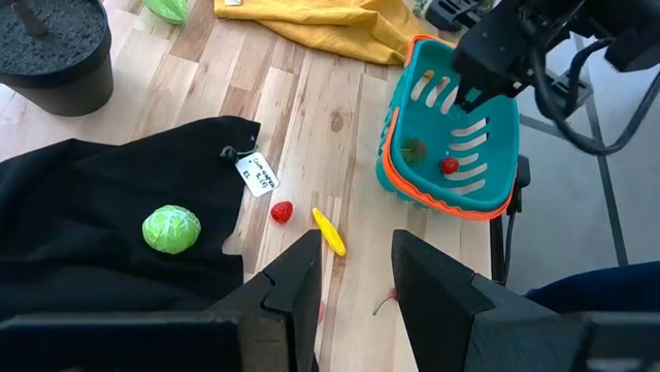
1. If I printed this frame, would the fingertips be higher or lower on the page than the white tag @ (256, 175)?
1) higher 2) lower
2)
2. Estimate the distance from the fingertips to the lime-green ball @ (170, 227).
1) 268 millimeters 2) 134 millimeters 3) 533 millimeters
1)
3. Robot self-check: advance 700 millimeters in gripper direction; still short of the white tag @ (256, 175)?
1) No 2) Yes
1)
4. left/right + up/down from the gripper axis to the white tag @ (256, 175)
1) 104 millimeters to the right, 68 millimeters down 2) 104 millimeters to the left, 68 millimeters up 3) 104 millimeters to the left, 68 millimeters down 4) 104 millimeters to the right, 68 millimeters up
3)
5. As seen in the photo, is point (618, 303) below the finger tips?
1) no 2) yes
2)
